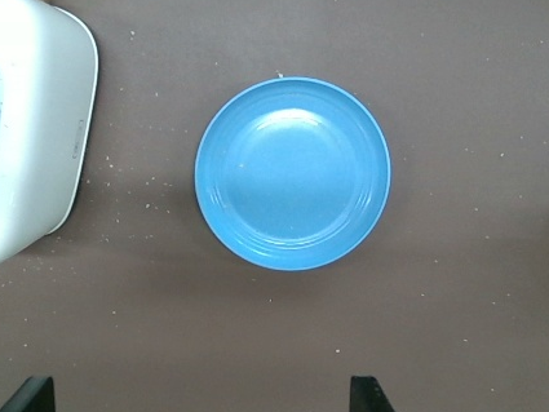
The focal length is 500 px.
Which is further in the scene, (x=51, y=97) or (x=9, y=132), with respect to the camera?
(x=51, y=97)

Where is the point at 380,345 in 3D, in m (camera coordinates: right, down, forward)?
(0.120, 0.160, 0.585)

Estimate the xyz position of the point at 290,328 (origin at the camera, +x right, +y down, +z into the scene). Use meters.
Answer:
(0.017, 0.138, 0.571)

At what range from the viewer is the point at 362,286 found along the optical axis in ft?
1.865

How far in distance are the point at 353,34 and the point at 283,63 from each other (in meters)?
0.077

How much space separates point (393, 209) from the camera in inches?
21.81

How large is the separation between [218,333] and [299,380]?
0.359 ft

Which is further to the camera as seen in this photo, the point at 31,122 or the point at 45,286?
the point at 45,286

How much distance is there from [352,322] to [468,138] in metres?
0.237

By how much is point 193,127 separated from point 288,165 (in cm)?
10.7

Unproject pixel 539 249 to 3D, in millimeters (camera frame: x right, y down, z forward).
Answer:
(294, 49, 580)

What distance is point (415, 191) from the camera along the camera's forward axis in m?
0.552

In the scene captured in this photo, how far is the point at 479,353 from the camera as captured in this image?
599 mm

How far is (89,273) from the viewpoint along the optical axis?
535 millimetres

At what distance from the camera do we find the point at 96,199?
0.520m

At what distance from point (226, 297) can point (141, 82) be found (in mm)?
249

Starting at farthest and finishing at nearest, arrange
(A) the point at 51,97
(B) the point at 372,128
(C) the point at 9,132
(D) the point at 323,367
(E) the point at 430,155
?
(D) the point at 323,367 → (E) the point at 430,155 → (B) the point at 372,128 → (A) the point at 51,97 → (C) the point at 9,132

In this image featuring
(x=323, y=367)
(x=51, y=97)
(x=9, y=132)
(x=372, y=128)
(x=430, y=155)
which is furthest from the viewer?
(x=323, y=367)

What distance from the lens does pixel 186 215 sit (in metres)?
0.533

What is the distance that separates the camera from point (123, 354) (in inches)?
21.97

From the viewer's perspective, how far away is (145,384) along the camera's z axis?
1.863ft

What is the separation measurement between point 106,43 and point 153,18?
0.174 feet

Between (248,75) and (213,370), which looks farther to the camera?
(213,370)
